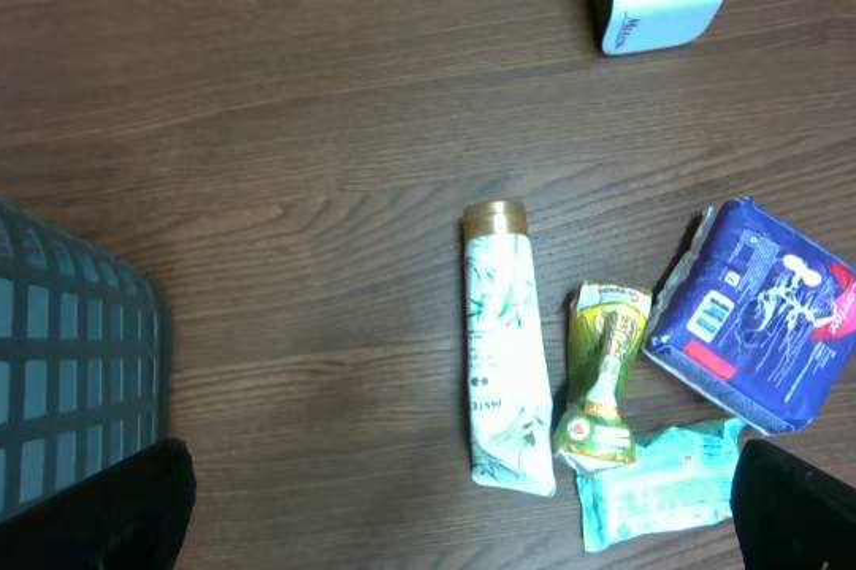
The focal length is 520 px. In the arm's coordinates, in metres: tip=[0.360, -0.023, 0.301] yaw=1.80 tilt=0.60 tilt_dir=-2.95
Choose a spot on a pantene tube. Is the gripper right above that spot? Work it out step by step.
Pantene tube: pixel (508, 379)
Going straight down, the gripper lands at: (438, 387)
Gap right in the picture ≈ 0.048 m
Gap up in the picture ≈ 0.008 m
Picture right, in the arm's axes = (cos(yaw), sin(yaw)) = (cos(1.80), sin(1.80)) = (-0.227, 0.974)
Picture up, in the arm's axes = (-sin(yaw), cos(yaw)) = (-0.974, -0.227)
Move = gap right × picture right + gap up × picture up = 0.048 × (-0.227, 0.974) + 0.008 × (-0.974, -0.227) = (-0.019, 0.045) m
Goal = tip + move = (0.360, -0.023) + (-0.019, 0.045) = (0.341, 0.022) m
Distance to move = √((-0.019)² + 0.045²) = 0.049 m
Lined up (within 0.02 m)? 0.049 ≥ 0.02, so no
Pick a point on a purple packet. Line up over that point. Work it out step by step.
Purple packet: pixel (764, 306)
Going straight down, the gripper lands at: (438, 387)
Gap right in the picture ≈ 0.225 m
Gap up in the picture ≈ 0.061 m
Picture right, in the arm's axes = (cos(yaw), sin(yaw)) = (cos(1.80), sin(1.80)) = (-0.227, 0.974)
Picture up, in the arm's axes = (-sin(yaw), cos(yaw)) = (-0.974, -0.227)
Move = gap right × picture right + gap up × picture up = 0.225 × (-0.227, 0.974) + 0.061 × (-0.974, -0.227) = (-0.110, 0.205) m
Goal = tip + move = (0.360, -0.023) + (-0.110, 0.205) = (0.250, 0.182) m
Distance to move = √((-0.110)² + 0.205²) = 0.233 m
Lined up to begin with (within 0.02 m)? 0.233 ≥ 0.02, so no
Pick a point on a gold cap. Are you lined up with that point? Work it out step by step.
Gold cap: pixel (498, 216)
Going straight down, the gripper lands at: (438, 387)
Gap right in the picture ≈ 0.042 m
Gap up in the picture ≈ 0.126 m
Picture right, in the arm's axes = (cos(yaw), sin(yaw)) = (cos(1.80), sin(1.80)) = (-0.227, 0.974)
Picture up, in the arm's axes = (-sin(yaw), cos(yaw)) = (-0.974, -0.227)
Move = gap right × picture right + gap up × picture up = 0.042 × (-0.227, 0.974) + 0.126 × (-0.974, -0.227) = (-0.132, 0.012) m
Goal = tip + move = (0.360, -0.023) + (-0.132, 0.012) = (0.228, -0.011) m
Distance to move = √((-0.132)² + 0.012²) = 0.133 m
Lined up (within 0.02 m)? 0.133 ≥ 0.02, so no
